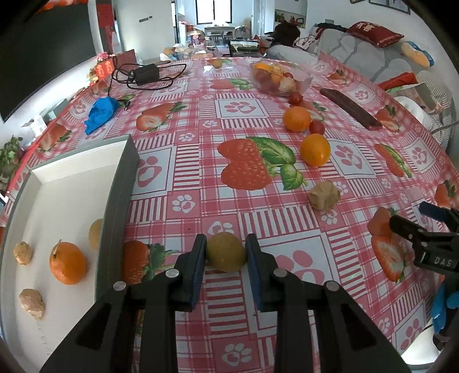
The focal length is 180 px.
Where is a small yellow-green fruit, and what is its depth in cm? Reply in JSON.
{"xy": [227, 255], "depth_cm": 10.2}
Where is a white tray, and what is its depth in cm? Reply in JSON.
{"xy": [120, 184], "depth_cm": 13.0}
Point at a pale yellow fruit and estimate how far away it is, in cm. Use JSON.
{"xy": [96, 233], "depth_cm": 10.5}
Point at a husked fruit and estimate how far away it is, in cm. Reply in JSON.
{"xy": [324, 195], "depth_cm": 12.7}
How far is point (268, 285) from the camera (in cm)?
6.8
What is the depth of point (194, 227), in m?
0.135
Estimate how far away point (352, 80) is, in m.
0.344
